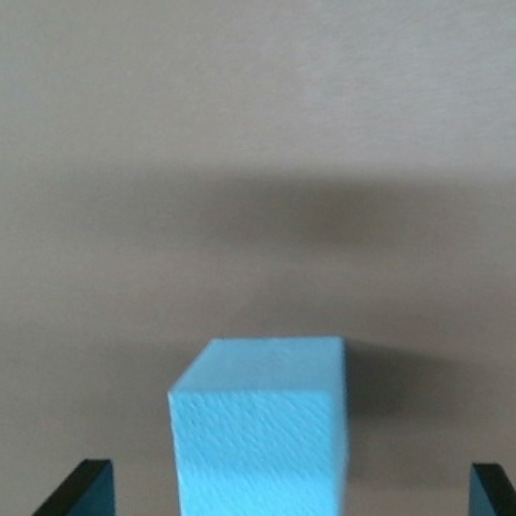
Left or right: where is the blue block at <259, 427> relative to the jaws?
The answer is left.
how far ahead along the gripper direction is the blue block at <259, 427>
Approximately 0.058 m.
